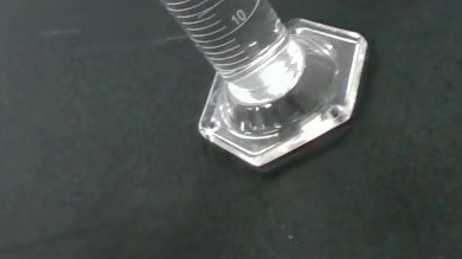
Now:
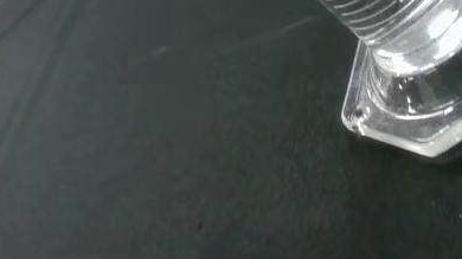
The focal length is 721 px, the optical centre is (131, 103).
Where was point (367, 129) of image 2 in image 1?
[216, 138]
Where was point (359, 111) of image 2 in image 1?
[212, 123]
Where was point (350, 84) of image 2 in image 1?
[207, 101]
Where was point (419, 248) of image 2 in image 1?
[240, 229]
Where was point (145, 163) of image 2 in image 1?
[32, 133]
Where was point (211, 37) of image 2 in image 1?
[98, 32]
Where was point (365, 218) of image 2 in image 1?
[206, 203]
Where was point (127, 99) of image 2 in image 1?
[16, 72]
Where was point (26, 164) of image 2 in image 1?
out of view
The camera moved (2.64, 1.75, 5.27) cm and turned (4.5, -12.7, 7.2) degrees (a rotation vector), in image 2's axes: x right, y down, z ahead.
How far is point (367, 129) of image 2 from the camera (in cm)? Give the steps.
Same point in image 1: (216, 138)
Lens distortion: small
Without the rotation = (216, 138) rotated by (-4.5, 12.7, -7.2) degrees = (394, 177)
Shift in y = 177 - 129 = 48 px
Pixels from centre = 177 - 103 = 74 px
Depth = (focal length * move down - pixels from centre * move ahead) / shift = (721 * 1.75 - 74 * 5.27) / 48 = (1261.75 - 389.98) / 48 = 871.77 / 48 = 18.2 cm
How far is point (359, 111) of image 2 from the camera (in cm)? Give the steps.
Same point in image 1: (212, 123)
Lens distortion: small
Without the rotation = (212, 123) rotated by (-4.5, 12.7, -7.2) degrees = (387, 161)
Shift in y = 161 - 111 = 50 px
Pixels from centre = 161 - 103 = 58 px
Depth = (focal length * move down - pixels from centre * move ahead) / shift = (721 * 1.75 - 58 * 5.27) / 50 = (1261.75 - 305.66) / 50 = 956.09 / 50 = 19.1 cm
